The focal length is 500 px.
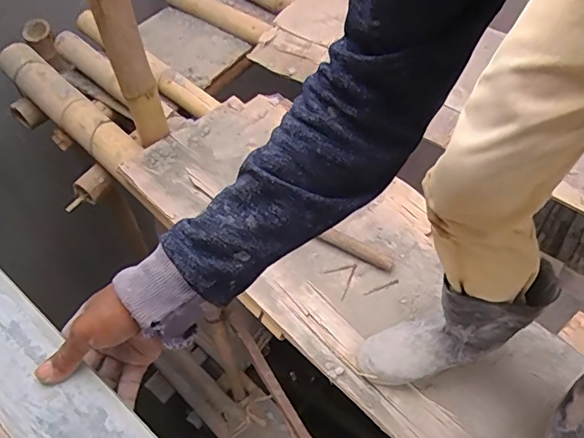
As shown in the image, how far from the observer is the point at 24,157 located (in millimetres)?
1959

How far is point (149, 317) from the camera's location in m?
0.376

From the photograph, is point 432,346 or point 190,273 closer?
point 190,273

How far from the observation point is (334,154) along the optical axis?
379 millimetres

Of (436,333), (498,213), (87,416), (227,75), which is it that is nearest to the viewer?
(87,416)

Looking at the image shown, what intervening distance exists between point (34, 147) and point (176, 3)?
0.917 metres

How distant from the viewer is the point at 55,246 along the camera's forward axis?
83.93 inches

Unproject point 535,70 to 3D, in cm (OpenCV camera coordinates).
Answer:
(22.6, -13.7, 48.7)

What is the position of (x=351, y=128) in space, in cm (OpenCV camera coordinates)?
(4.3, -6.6, 37.7)

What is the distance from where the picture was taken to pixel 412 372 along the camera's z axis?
33.16 inches

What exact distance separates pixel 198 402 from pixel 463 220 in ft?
7.395

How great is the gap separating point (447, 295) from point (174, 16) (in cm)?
117.5

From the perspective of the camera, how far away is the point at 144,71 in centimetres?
102.2

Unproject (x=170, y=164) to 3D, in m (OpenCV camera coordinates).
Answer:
(-0.266, -0.118, 1.096)

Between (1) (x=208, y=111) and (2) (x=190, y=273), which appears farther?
(1) (x=208, y=111)

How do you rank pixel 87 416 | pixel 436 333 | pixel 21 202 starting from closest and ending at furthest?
pixel 87 416 → pixel 436 333 → pixel 21 202

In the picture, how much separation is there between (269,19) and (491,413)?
1.222m

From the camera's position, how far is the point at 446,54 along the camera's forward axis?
13.75 inches

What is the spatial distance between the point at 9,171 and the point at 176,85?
3.452 ft

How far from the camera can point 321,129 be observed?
382 mm

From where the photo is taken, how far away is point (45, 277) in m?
2.015

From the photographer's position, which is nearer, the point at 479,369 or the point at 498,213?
the point at 498,213

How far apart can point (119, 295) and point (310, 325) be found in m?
0.581
